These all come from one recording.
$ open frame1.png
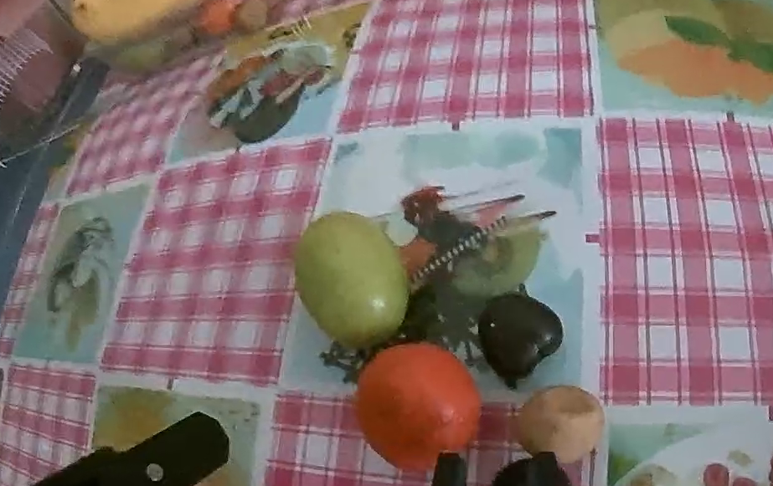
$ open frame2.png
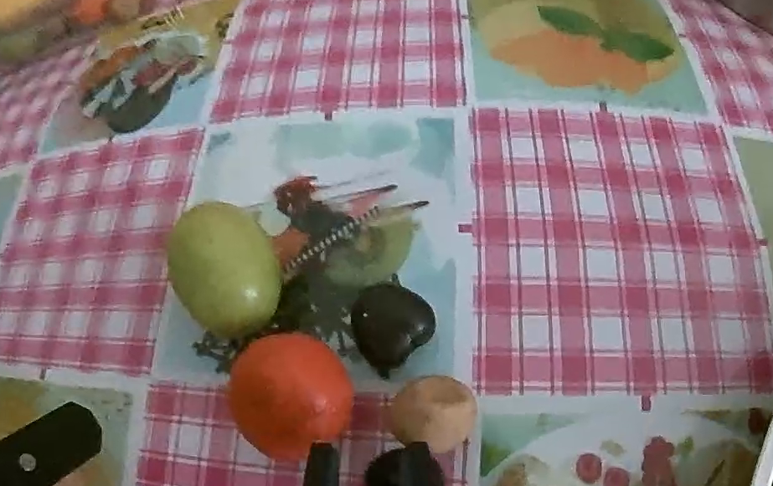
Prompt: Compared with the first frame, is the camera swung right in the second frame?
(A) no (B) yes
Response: B

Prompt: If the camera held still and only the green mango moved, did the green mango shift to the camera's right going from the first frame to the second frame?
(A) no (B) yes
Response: A

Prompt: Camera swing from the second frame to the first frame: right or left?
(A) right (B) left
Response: B

